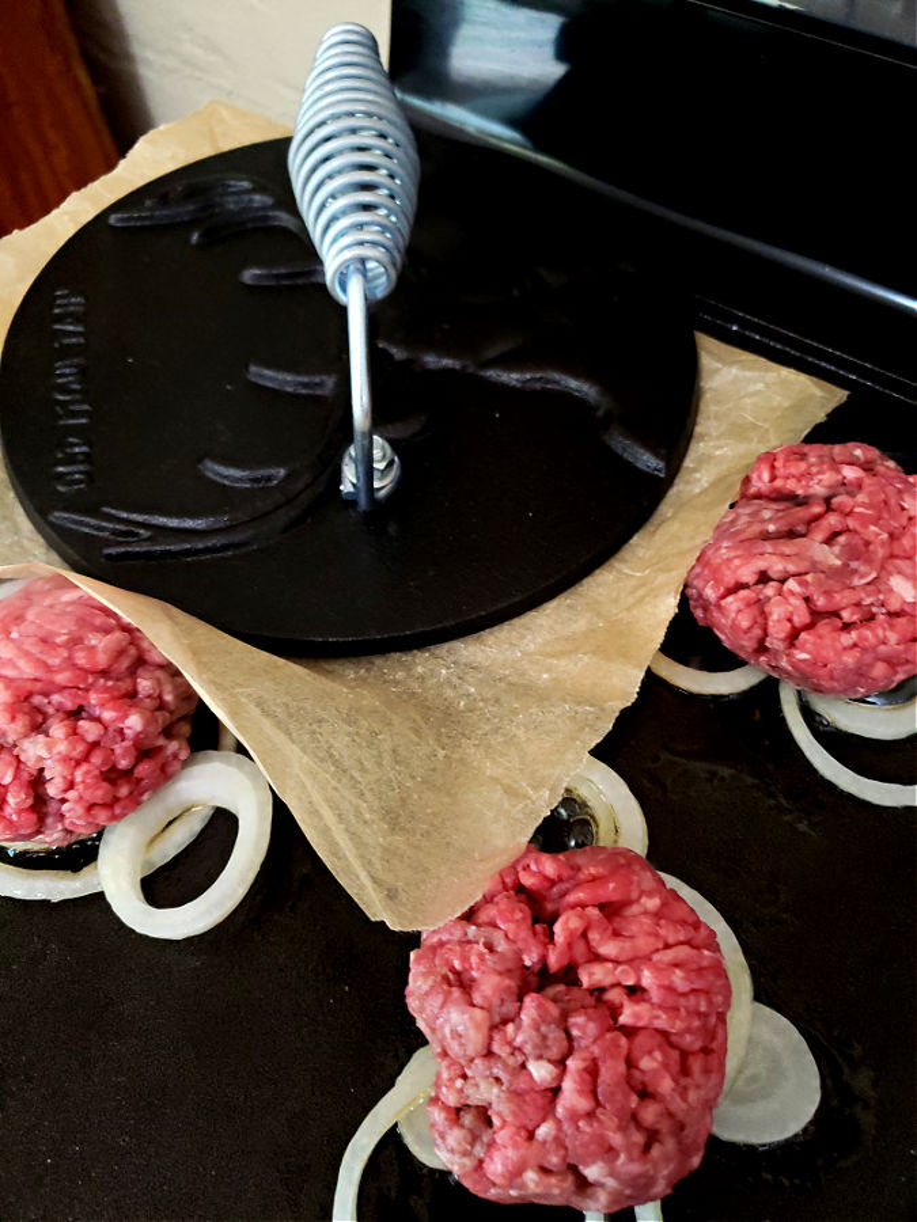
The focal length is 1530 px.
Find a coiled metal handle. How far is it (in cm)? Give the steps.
Pixel: (357, 213)
Edges: (345, 22), (370, 507)
Size in the image = sqrt((370 - 345)^2 + (507 - 22)^2) = 486 px
Real size: about 12.2 cm
Distance from the camera = focal length * real size / size in the image = 1530 * 12.2 / 486 = 38.4 cm
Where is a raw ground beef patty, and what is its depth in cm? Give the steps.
Pixel: (572, 1032)
Edges: (567, 1203), (578, 850)
Size in the image = sqrt((578 - 567)^2 + (1203 - 850)^2) = 353 px
Real size: about 8.1 cm
Distance from the camera = focal length * real size / size in the image = 1530 * 8.1 / 353 = 35.1 cm
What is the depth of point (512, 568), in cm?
42.6
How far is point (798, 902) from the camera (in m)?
0.387
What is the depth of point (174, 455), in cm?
45.0
